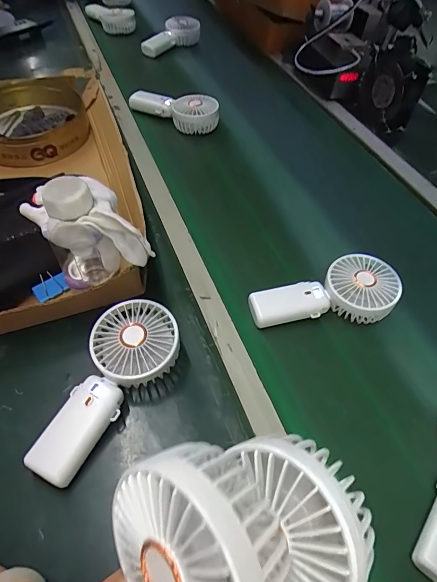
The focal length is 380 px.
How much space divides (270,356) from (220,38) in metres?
0.884

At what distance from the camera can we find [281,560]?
182 mm

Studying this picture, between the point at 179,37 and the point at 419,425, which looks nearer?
the point at 419,425

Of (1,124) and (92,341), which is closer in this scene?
(92,341)

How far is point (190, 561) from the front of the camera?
170 mm

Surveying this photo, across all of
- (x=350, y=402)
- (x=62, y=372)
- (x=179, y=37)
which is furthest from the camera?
(x=179, y=37)

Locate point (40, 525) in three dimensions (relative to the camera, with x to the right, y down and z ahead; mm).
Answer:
(-150, 196, 318)

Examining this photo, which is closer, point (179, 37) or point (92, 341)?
point (92, 341)

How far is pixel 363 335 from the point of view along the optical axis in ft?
1.515

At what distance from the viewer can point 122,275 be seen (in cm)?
41.9

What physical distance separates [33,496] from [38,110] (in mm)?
592

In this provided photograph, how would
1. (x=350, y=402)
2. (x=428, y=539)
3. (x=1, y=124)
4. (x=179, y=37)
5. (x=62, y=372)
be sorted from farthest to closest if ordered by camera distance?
(x=179, y=37) → (x=1, y=124) → (x=350, y=402) → (x=62, y=372) → (x=428, y=539)

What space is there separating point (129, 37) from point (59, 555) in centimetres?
113.9

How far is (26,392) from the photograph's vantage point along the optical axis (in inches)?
15.13

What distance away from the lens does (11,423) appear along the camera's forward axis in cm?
36.4

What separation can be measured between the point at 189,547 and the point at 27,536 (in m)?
0.216

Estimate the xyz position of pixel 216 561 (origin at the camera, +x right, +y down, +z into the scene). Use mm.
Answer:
(-1, 122, 171)

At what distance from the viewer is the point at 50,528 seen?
1.047 ft

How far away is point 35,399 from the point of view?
0.380 m

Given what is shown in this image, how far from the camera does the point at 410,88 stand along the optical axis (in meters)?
0.710

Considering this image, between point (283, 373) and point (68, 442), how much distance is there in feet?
0.812

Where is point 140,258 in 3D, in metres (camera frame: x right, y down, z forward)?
(-0.079, -0.033, 0.382)

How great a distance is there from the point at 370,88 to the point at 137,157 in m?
0.519
